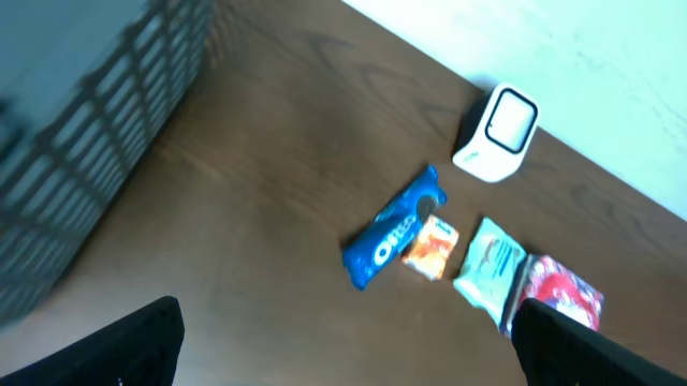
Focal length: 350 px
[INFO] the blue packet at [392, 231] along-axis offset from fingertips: 300mm.
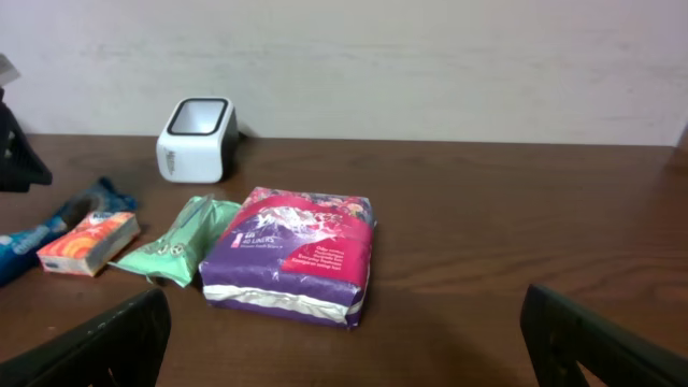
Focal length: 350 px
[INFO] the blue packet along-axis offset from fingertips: 270mm.
